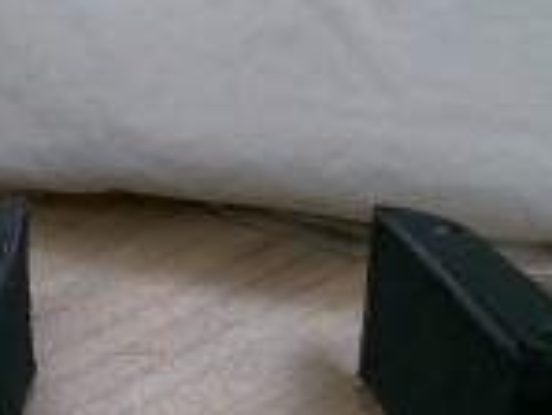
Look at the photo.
I need to know: is the spot at pixel 205,24 nearer the camera than the spot at pixel 246,353 is? Write 1 for yes and 0 for no.
Answer:
0
Under 0.2 meters from the camera, the spot at pixel 31,409? Write 1 for yes and 0 for no.
Answer:
1
How far away does the spot at pixel 542,105 sit from the point where this was shot, in m? Reply in plain English.
Answer:
The spot at pixel 542,105 sits about 0.147 meters away.
Depth reading at the spot at pixel 31,94, in m? Reply in plain English.
Answer:
The camera is 0.121 meters from the spot at pixel 31,94.
I'd like the distance from the camera to the spot at pixel 442,194. In m, please. Reply in plain English.
Answer:
0.114 meters, roughly.
I'd like the distance from the camera to the spot at pixel 194,127. In m, please. Reply in plain English.
Answer:
The depth is 0.123 meters.
